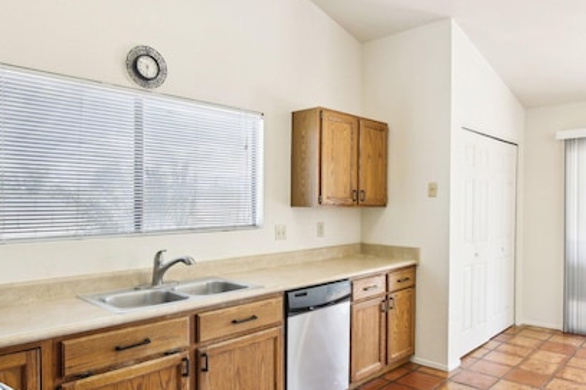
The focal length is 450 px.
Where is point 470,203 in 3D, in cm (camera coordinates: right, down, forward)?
(162, 8, 392)

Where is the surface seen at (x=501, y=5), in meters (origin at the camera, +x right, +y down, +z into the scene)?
(1.58, -1.43, 3.28)

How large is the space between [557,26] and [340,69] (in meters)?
1.79

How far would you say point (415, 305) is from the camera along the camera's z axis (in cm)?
379

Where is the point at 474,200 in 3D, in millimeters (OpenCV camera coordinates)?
(1684, 55, 3988)

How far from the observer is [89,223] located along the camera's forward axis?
261 centimetres

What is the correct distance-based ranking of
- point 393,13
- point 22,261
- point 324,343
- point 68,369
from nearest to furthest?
point 68,369 → point 22,261 → point 324,343 → point 393,13

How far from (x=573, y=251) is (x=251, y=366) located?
148 inches

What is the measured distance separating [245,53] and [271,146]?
0.70 metres

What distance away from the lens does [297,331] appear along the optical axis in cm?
280

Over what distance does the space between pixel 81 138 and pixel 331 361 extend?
6.85 feet

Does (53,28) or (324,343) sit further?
(324,343)

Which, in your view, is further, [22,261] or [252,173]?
[252,173]

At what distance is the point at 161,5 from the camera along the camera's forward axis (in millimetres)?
2891

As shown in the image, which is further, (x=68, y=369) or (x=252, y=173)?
(x=252, y=173)

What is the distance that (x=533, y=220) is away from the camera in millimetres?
4852

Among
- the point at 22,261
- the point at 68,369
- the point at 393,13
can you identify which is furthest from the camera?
the point at 393,13

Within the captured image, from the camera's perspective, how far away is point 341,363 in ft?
10.1

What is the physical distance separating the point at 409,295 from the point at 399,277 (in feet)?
0.82

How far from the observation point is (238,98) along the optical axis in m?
3.30

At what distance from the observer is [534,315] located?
4.82 metres

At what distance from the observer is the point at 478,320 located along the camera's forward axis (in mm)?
4090

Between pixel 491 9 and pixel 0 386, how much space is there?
145 inches
